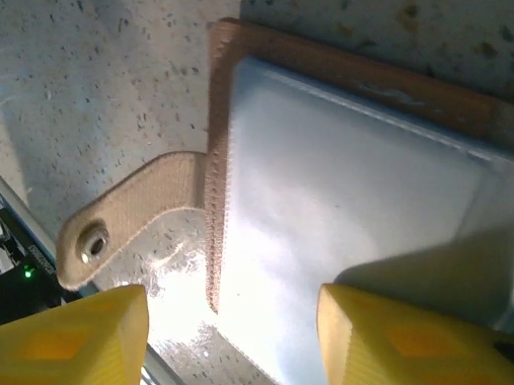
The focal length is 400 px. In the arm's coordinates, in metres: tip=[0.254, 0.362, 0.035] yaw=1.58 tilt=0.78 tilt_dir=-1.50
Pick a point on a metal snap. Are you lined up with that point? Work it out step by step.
Metal snap: pixel (94, 243)
Going straight down, the gripper lands at: (271, 268)
Error right in the picture ≈ -0.033 m
Error up in the picture ≈ 0.007 m
Picture right, in the arm's axes = (cos(yaw), sin(yaw)) = (cos(1.58), sin(1.58)) = (-0.009, 1.000)
Picture up, in the arm's axes = (-sin(yaw), cos(yaw)) = (-1.000, -0.009)
Move = error right · picture right + error up · picture up = -0.033 · (-0.009, 1.000) + 0.007 · (-1.000, -0.009) = (-0.007, -0.033) m
Goal = tip + move = (0.254, 0.362) + (-0.007, -0.033) = (0.247, 0.329) m
Distance to move = √((-0.007)² + (-0.033)²) = 0.034 m
Lined up (within 0.02 m)? 0.034 ≥ 0.02, so no
